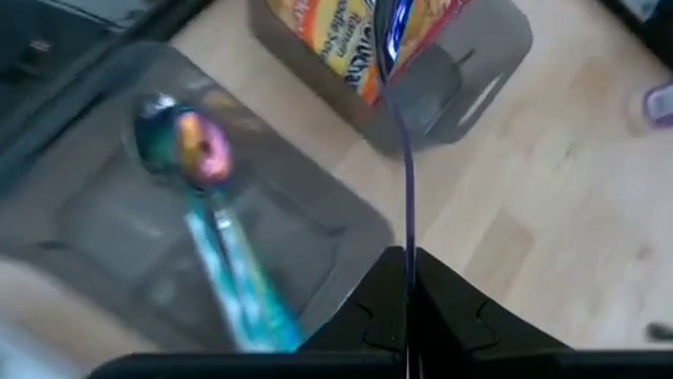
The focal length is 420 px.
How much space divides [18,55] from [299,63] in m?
0.187

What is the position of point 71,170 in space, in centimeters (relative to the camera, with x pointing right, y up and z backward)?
(-17.5, 1.3, -28.4)

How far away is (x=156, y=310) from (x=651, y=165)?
500 mm

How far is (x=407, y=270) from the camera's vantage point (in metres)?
0.089

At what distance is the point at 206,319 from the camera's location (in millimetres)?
293

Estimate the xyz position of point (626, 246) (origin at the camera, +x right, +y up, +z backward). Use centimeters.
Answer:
(29.4, -5.7, -40.2)

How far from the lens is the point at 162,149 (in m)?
0.275

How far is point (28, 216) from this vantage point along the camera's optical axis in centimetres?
27.6

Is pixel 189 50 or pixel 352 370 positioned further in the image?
pixel 189 50

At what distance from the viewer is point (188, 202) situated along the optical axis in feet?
0.934

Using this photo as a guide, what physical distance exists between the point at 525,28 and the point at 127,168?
308 mm

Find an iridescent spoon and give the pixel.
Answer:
(400,30)

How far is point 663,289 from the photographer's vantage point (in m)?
0.406

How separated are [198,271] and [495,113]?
0.962 ft

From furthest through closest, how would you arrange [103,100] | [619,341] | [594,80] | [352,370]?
[594,80] > [619,341] > [103,100] > [352,370]

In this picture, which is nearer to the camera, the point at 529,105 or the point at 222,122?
the point at 222,122

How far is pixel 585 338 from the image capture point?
0.371 metres

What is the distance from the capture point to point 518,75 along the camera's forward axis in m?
0.402
